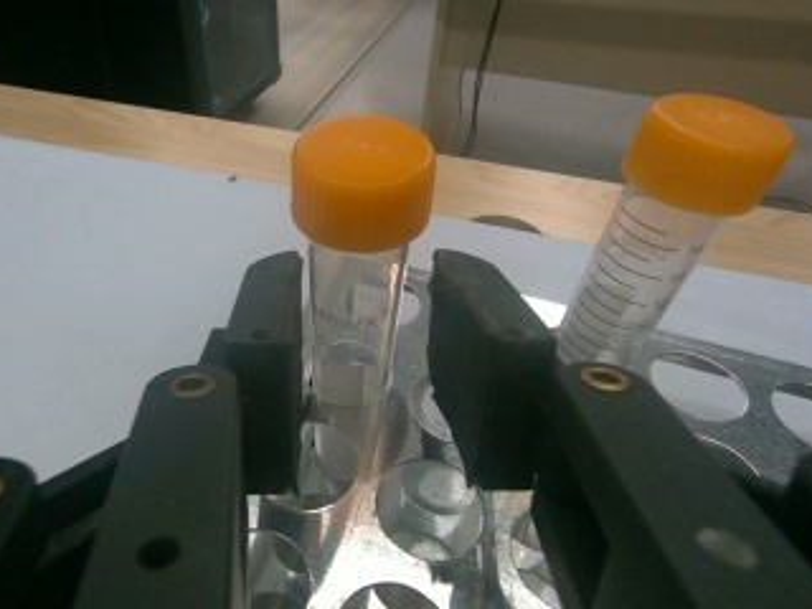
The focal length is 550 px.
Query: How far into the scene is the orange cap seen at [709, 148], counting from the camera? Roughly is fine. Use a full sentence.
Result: In camera coordinates, the orange cap seen at [709, 148] has a depth of 8 centimeters.
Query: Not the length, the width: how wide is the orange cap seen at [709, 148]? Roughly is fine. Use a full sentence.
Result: Width-wise, the orange cap seen at [709, 148] comes in at 2 centimeters.
